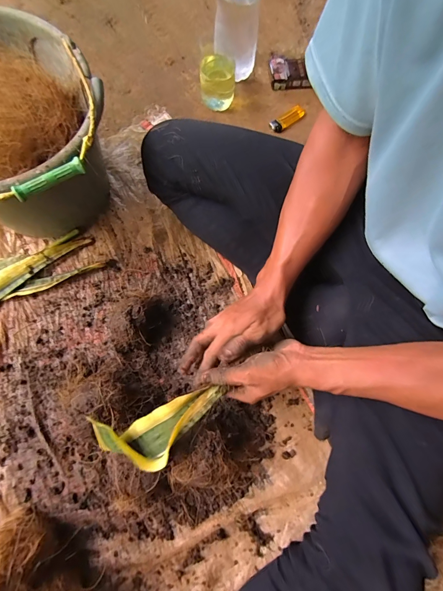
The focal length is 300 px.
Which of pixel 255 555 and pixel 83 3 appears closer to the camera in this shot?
pixel 255 555

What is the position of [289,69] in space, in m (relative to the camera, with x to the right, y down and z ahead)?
(0.147, -0.481, 0.634)

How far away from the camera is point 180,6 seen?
28.03 inches

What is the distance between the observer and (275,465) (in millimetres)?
453

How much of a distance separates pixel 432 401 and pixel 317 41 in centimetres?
37.9

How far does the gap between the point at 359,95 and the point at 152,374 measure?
43.5 centimetres

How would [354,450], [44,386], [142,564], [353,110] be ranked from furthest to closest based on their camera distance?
[44,386] → [142,564] → [354,450] → [353,110]

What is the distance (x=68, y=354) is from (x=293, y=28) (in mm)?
858

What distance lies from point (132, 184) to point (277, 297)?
35.5cm

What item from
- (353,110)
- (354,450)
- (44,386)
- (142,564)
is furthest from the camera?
(44,386)

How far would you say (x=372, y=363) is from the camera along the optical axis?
334 mm

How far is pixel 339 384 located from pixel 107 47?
818 millimetres

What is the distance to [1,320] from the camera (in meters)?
0.497

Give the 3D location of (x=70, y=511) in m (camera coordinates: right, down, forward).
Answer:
(-0.207, 0.297, 0.436)

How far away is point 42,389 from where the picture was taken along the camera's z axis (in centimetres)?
47.6

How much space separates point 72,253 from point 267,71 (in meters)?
0.577

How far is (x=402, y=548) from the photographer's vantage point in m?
0.298

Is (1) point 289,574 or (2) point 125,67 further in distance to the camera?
(2) point 125,67

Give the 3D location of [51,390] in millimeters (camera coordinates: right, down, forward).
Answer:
(-253, 142, 475)

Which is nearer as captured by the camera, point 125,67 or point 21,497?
point 21,497

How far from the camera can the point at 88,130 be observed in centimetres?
36.6

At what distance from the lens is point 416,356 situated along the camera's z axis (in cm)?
32.3

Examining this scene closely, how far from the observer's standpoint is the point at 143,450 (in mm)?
394
